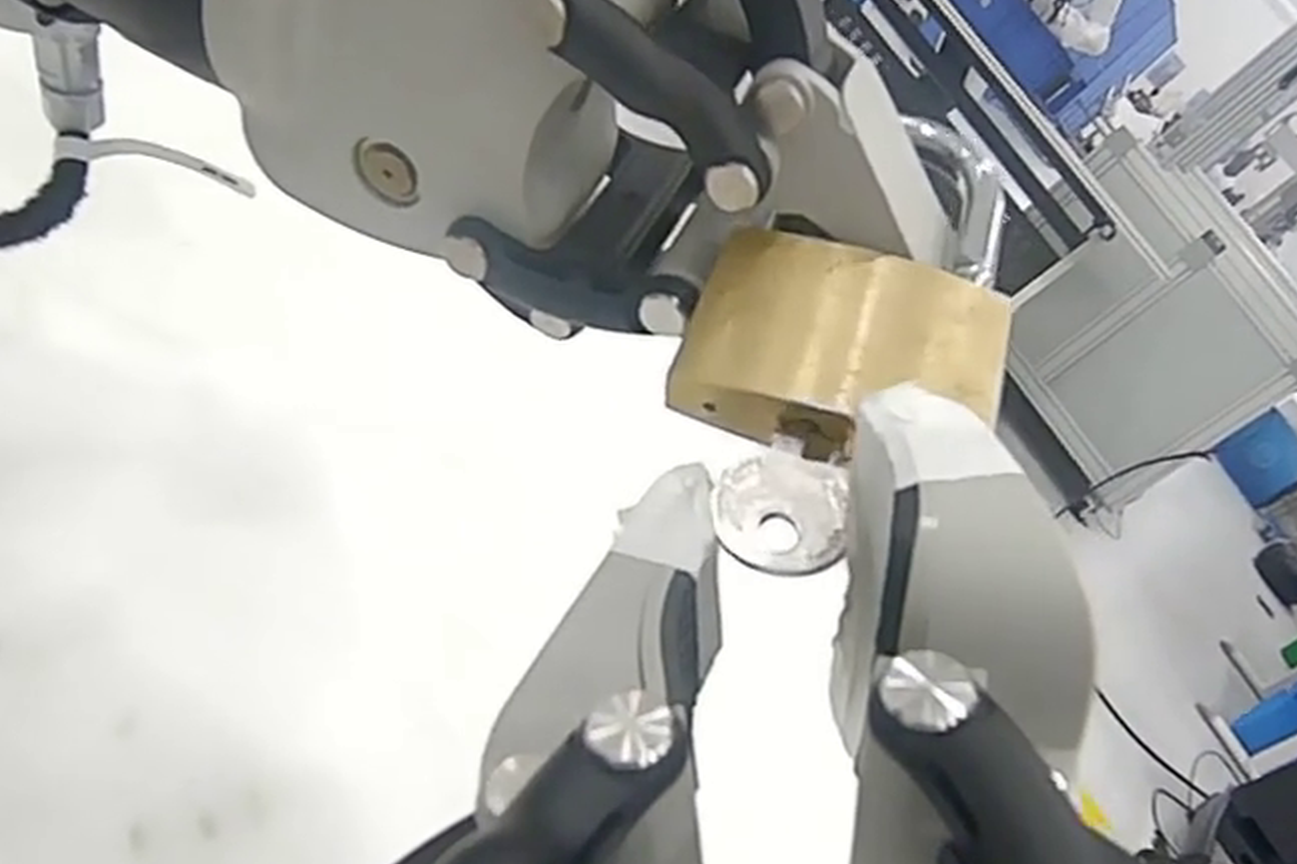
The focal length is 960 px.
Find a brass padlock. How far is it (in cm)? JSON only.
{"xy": [806, 325], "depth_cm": 14.7}
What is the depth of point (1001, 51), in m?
2.567
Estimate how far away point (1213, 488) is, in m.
5.259
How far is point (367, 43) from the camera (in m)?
0.140
